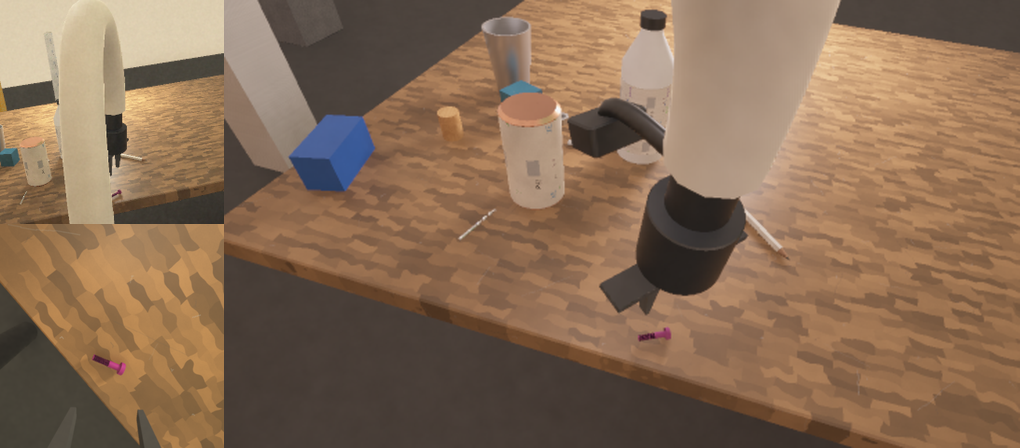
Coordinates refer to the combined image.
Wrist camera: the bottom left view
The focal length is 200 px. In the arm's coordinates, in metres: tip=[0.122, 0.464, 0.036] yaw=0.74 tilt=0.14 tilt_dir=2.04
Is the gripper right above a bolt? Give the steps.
Bolt: at (110, 364)
Spot straight below the gripper: (105, 366)
Gap right in the picture ≈ 0.005 m
Gap up in the picture ≈ 0.005 m
Picture right, in the arm's axes = (cos(yaw), sin(yaw)) = (cos(0.74), sin(0.74)) = (0.738, 0.674)
Picture up, in the arm's axes = (-sin(yaw), cos(yaw)) = (-0.674, 0.738)
Move = gap right * picture right + gap up * picture up = 0.005 * (0.738, 0.674) + 0.005 * (-0.674, 0.738) = (0.000, 0.007) m
Target = tip + move = (0.122, 0.464) + (0.000, 0.007) = (0.122, 0.471) m
Distance to move = sqrt(0.000^2 + 0.007^2) = 0.007 m
Lined up (within 0.02 m)? 0.007 < 0.02, so yes
